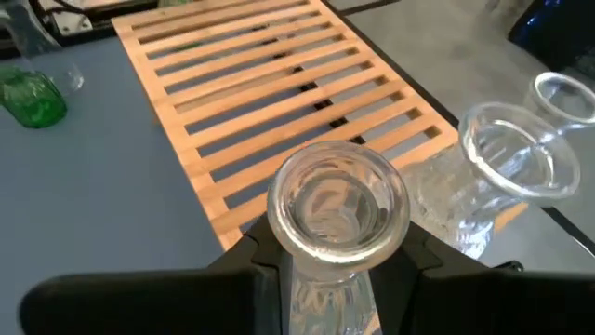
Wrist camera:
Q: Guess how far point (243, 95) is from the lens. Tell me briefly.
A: 11.7 inches.
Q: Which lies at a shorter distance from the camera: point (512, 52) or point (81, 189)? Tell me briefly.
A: Point (81, 189), by the look of it.
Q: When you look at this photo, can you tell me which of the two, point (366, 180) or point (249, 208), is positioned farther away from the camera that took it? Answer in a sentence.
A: That would be point (249, 208).
